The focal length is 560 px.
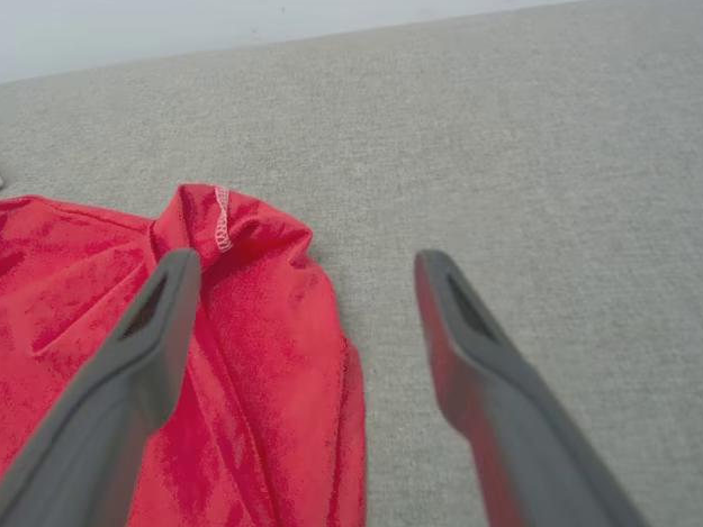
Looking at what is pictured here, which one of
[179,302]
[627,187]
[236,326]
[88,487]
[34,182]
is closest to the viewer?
[88,487]

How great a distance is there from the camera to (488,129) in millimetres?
316

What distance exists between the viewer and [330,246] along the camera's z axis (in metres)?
0.26

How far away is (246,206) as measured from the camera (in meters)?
0.24

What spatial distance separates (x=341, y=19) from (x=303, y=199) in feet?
1.31

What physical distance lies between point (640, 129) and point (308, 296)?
8.22 inches

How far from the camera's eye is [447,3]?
597 millimetres

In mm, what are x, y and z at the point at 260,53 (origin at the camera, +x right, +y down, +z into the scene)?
(-76, -177, 445)

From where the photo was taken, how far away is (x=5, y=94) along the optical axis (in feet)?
1.51

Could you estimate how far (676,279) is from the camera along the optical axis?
0.24m

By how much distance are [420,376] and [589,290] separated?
3.23 inches

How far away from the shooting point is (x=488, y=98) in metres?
0.34

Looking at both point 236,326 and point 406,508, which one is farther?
point 236,326

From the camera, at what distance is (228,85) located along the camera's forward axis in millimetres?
398

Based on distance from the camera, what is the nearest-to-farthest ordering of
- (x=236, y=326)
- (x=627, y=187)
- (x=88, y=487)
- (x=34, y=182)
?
(x=88, y=487) → (x=236, y=326) → (x=627, y=187) → (x=34, y=182)

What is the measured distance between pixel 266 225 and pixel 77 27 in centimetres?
53.5

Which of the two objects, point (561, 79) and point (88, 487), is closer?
point (88, 487)

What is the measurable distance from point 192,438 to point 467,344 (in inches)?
5.83

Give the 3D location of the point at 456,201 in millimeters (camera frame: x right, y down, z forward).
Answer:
(51, -31, 277)

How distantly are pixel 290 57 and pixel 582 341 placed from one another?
313mm

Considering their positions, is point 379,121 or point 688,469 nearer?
point 688,469

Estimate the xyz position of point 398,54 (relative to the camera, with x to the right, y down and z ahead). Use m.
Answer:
(0.035, -0.157, 0.405)

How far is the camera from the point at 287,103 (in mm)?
362
